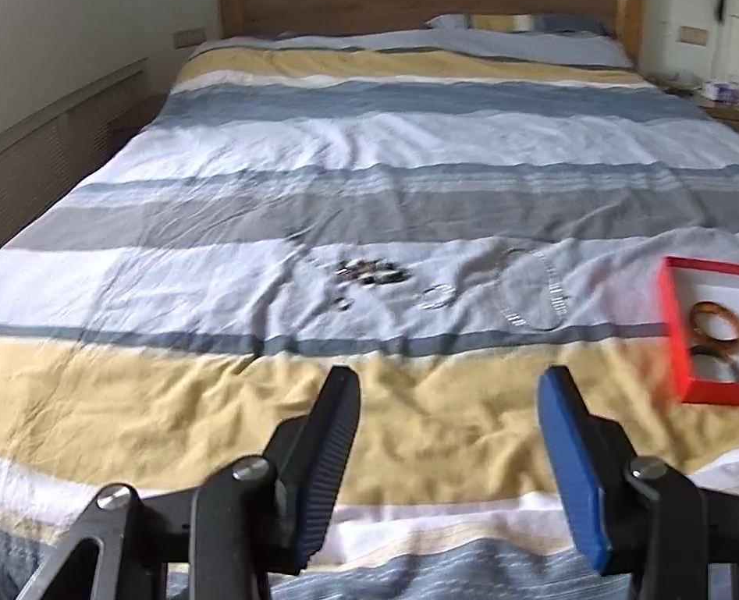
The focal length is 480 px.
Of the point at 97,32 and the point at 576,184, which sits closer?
the point at 576,184

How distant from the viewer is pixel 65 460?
387 mm

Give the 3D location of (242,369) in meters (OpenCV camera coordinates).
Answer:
(-0.131, 0.072, 0.477)

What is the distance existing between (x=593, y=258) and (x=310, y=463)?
586 millimetres

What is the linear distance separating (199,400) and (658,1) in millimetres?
2323

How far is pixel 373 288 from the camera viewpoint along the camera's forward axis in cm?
56.7

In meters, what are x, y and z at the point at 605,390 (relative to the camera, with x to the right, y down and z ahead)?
(0.223, 0.092, 0.416)

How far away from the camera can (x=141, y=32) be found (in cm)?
185.4

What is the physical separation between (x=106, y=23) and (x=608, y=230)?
2.062 meters

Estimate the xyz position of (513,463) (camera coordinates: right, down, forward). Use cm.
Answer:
(11.2, 13.5, 36.0)

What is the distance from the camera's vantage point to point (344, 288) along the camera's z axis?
1.867ft

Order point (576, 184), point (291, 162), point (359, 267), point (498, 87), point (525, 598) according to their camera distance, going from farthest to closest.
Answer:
point (498, 87), point (291, 162), point (576, 184), point (359, 267), point (525, 598)

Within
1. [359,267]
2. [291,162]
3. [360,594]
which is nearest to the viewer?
[360,594]

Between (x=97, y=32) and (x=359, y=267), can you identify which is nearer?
(x=359, y=267)

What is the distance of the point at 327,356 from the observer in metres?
0.492

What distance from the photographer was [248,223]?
2.314ft

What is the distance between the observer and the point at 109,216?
765 mm

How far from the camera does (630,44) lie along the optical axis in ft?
5.396

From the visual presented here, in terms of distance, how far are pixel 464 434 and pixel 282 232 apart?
41.3 cm

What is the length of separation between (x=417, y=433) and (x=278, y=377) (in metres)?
0.150

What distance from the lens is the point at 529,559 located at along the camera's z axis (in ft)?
0.914

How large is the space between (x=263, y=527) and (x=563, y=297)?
1.708ft

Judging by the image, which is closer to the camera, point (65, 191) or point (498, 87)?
point (498, 87)
